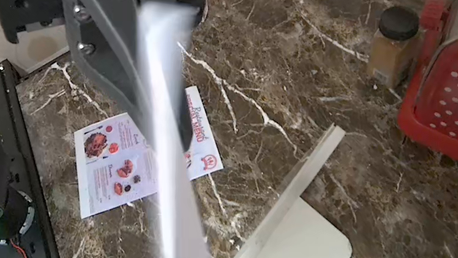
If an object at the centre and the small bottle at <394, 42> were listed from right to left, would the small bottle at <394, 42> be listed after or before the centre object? before
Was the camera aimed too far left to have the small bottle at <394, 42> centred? yes
